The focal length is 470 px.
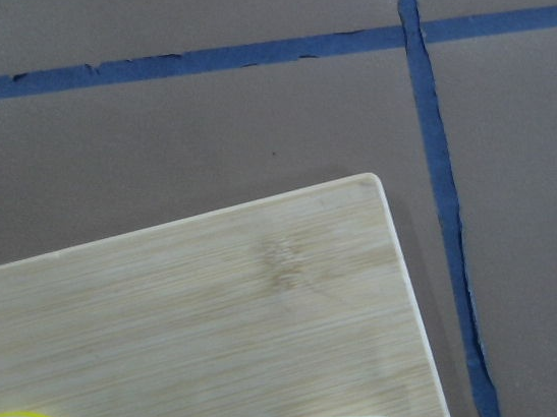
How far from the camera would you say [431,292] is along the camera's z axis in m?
0.18

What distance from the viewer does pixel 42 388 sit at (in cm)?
16.6

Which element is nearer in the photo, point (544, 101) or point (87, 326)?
point (87, 326)

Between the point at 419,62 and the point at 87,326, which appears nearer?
the point at 87,326

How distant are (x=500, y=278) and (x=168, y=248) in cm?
12.9

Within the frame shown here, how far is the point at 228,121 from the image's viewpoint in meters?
0.19

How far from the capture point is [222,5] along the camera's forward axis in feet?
0.65

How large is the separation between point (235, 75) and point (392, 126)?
0.07 metres

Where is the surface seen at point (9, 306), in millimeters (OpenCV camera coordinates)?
(-94, 34, 169)

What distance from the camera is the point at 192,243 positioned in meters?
0.17

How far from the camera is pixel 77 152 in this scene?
7.43 inches

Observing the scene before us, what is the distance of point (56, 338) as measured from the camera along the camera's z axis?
16.8cm

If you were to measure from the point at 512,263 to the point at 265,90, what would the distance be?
12.2cm

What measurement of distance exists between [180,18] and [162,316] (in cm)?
12.0

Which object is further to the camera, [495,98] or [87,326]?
[495,98]

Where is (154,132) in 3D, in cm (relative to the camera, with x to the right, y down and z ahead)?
(-4.9, -3.0, 19.0)

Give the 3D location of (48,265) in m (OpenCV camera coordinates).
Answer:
(-0.082, 0.020, 0.172)

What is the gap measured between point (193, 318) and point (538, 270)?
136 millimetres

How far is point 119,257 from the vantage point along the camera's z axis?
17.3 cm

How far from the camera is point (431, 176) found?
0.622 ft

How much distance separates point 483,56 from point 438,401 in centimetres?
13.9
